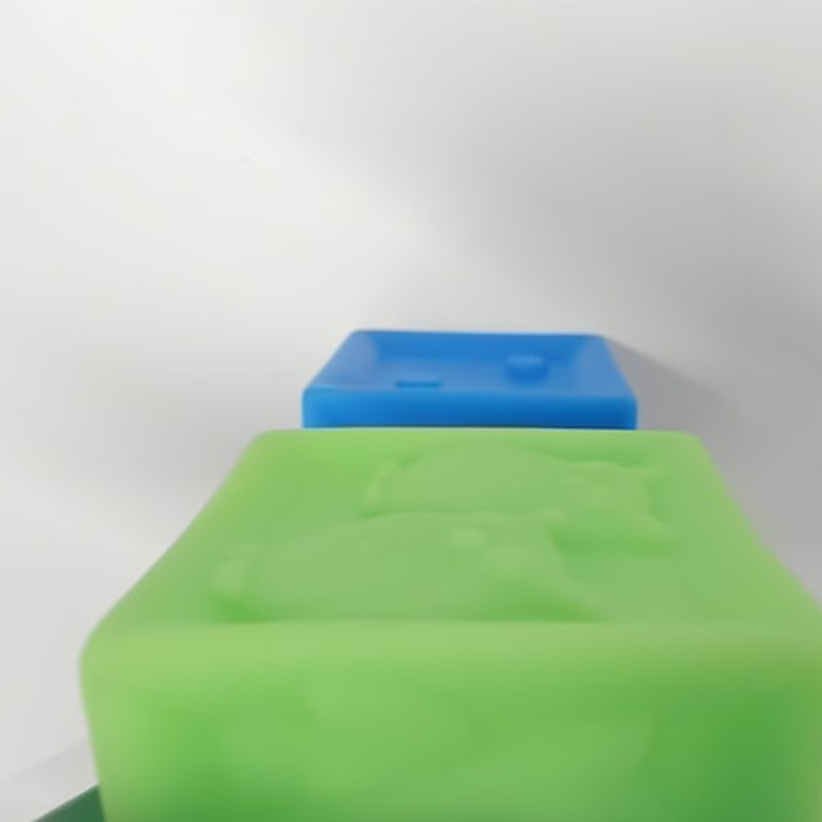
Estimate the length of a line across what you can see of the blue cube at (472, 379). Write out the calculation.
Real span ≈ 5.4 cm
Edge pixels: (314, 379), (624, 379)
Span in pixels = 624 - 314 = 310 px
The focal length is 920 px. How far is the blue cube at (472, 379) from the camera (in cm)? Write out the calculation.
Distance = focal length × real span / span in pixels = 920 × 5.4 / 310 = 16.0 cm
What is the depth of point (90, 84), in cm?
18.2
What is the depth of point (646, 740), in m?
0.07
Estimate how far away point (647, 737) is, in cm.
7.1
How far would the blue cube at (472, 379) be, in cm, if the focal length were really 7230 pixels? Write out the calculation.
Distance = focal length × real span / span in pixels = 7230 × 5.4 / 310 = 125.9 cm
